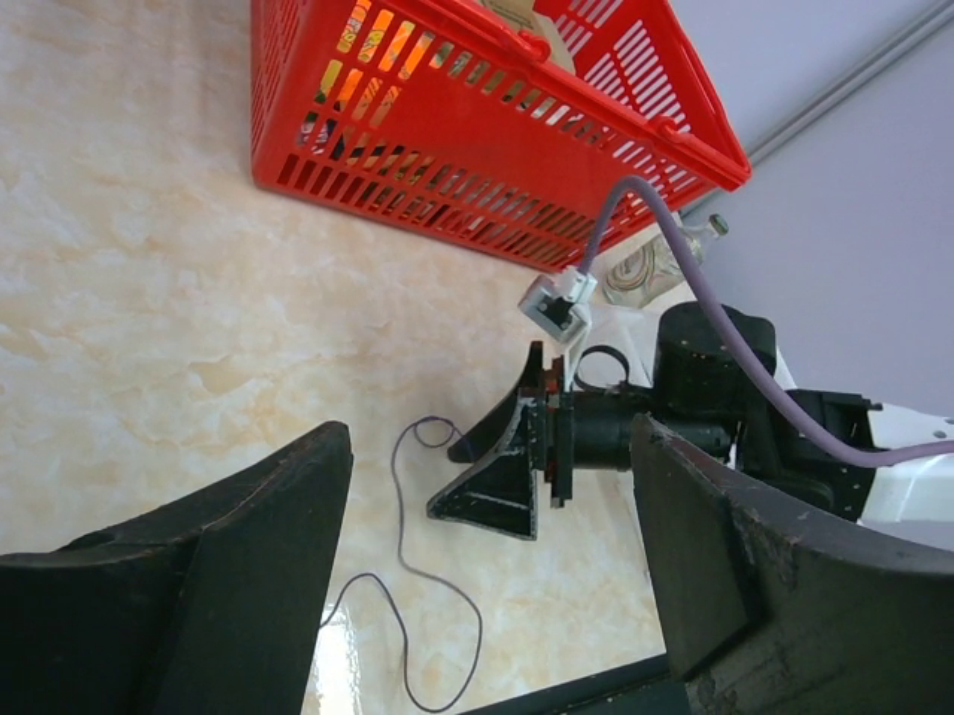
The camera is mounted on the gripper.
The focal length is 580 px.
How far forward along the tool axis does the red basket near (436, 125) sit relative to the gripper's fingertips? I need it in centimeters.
35.0
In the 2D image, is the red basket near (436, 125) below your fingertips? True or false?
false
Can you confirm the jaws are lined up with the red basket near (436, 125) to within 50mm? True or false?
false
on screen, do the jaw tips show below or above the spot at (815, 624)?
above
